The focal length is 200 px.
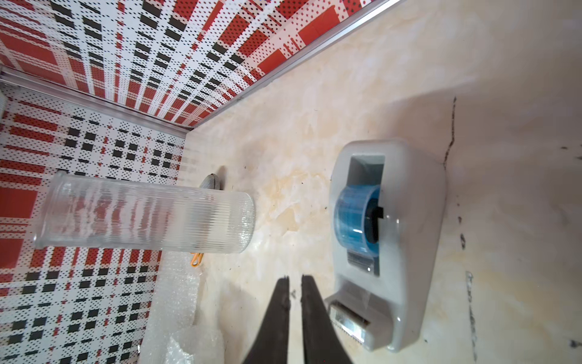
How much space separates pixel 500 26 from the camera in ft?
0.421

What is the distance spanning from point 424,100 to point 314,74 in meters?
0.143

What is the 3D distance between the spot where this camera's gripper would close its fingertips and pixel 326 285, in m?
0.104

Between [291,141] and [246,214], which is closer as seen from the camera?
[291,141]

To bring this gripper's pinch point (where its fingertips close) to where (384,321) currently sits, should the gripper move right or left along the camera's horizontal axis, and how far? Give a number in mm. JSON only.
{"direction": "right", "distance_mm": 52}

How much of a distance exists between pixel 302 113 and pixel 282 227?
135mm

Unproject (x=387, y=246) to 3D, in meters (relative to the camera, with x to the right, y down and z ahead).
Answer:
(0.053, 0.035, 0.113)

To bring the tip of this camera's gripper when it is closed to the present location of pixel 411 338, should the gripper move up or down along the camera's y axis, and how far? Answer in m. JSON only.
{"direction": "down", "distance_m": 0.040}

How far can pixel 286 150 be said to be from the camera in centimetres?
27.0

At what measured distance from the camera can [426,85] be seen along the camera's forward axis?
0.155 meters

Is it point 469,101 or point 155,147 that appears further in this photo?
point 155,147

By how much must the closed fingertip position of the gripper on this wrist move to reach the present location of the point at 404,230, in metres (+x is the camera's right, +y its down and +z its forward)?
(0.059, -0.025, 0.013)

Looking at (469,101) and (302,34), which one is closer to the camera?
(469,101)

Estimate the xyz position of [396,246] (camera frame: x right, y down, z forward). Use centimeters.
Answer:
(5.6, 3.4, 11.0)

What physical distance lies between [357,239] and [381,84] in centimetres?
13.9

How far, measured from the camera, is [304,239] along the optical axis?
216mm

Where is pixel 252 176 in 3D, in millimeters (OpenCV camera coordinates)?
(-64, -3, 323)

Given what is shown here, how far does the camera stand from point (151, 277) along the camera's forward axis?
707 millimetres

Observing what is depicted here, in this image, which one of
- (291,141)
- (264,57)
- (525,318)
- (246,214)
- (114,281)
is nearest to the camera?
(525,318)

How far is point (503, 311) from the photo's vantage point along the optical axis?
0.105 meters

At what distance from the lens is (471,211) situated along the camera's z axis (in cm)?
12.2

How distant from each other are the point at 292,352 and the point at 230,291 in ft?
0.467

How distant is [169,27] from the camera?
0.331 m

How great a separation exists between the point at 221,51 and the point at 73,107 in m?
0.543

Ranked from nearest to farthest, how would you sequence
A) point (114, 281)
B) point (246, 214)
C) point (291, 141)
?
1. point (291, 141)
2. point (246, 214)
3. point (114, 281)

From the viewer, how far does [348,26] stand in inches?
9.18

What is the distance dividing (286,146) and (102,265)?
0.734 m
